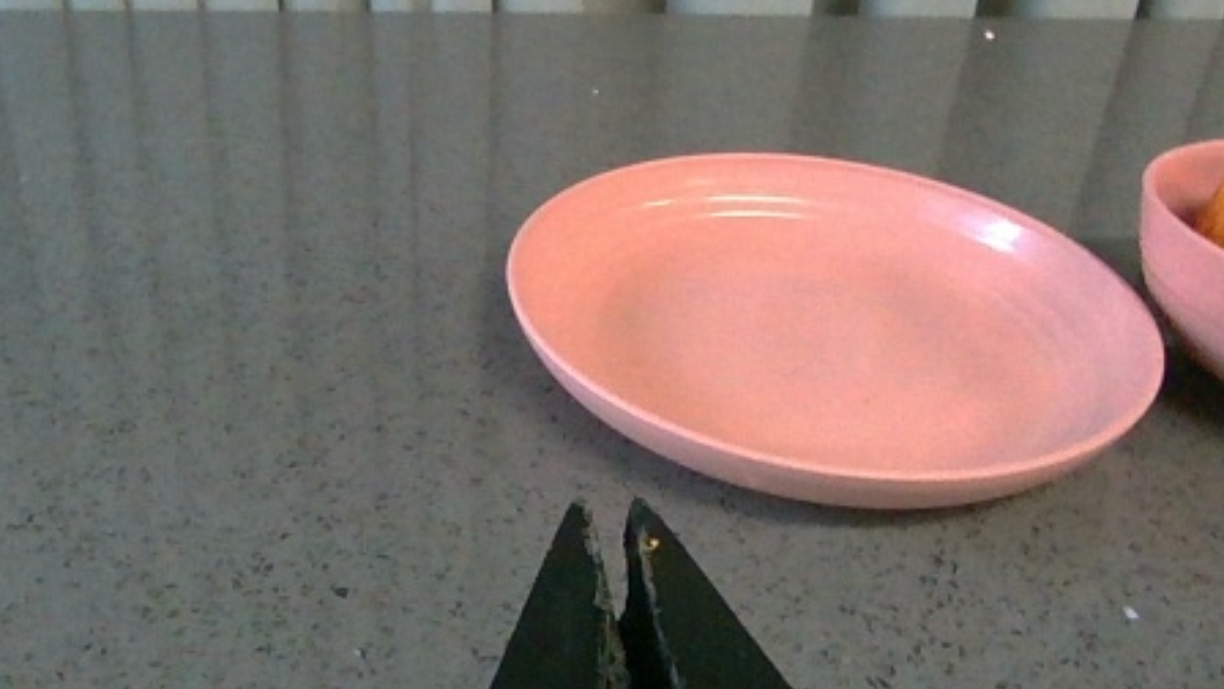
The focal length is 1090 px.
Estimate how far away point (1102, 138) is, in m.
0.534
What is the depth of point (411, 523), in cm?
28.0
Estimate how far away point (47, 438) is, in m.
0.312
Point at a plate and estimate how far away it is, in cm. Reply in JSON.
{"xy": [807, 326], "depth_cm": 36.1}
